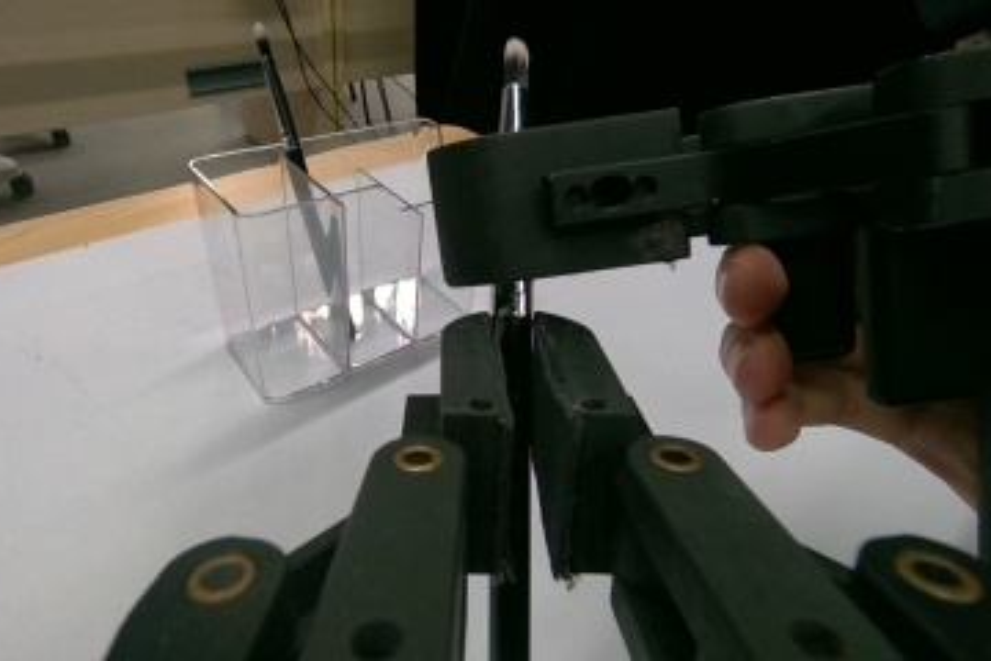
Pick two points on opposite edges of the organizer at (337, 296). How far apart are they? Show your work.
Actual span ≈ 11.5 cm
Edges: (313, 138), (361, 367)
Span in the image = √((361 - 313)² + (367 - 138)²) = 234 px
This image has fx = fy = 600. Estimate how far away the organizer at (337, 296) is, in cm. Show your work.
Depth = focal length × actual span / span in the image = 600 × 11.5 / 234 = 29.5 cm
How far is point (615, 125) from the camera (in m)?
0.092
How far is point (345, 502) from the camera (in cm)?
24.6
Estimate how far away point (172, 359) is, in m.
0.303
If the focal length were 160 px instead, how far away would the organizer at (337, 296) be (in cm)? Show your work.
Depth = focal length × actual span / span in the image = 160 × 11.5 / 234 = 7.9 cm
